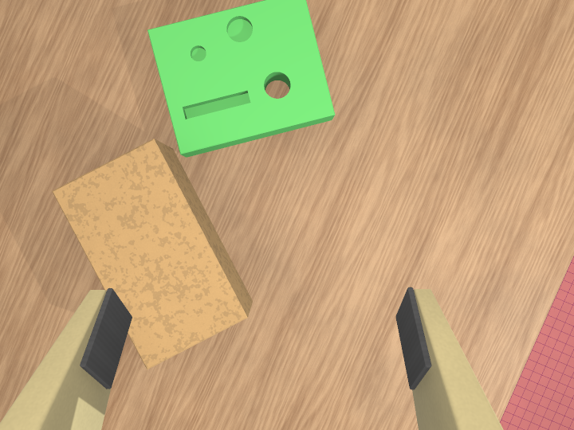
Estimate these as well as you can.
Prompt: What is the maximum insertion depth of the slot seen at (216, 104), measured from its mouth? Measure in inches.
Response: 0.2 in

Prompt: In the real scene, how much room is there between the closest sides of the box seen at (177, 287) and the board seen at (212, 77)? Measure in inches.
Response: 0.2 in

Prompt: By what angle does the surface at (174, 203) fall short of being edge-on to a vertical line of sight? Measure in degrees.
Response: 90°

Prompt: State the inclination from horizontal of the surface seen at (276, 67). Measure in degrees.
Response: 0°

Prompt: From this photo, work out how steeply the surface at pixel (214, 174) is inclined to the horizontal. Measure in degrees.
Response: 0°

